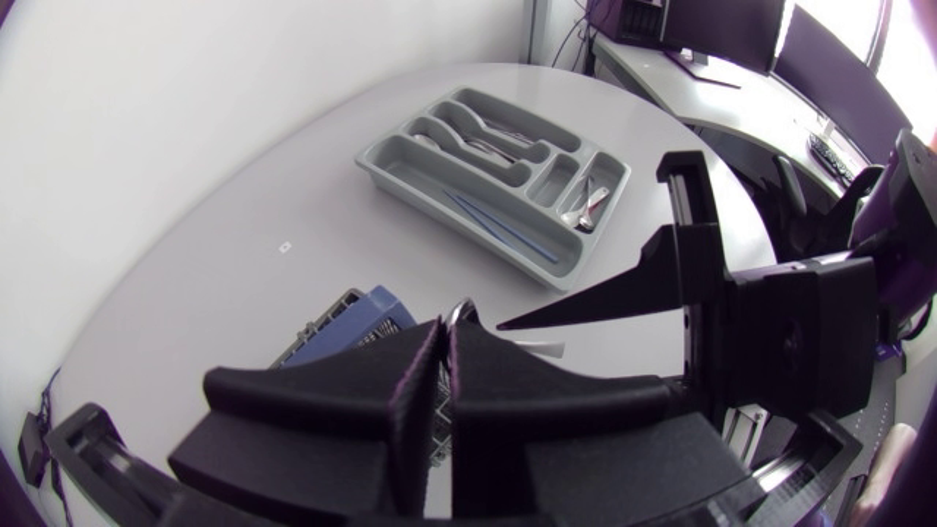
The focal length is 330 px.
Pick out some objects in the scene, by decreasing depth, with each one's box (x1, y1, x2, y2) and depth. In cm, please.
1. gray cutlery tray: [356, 88, 631, 293], 52.0 cm
2. white desk: [53, 64, 774, 473], 41.5 cm

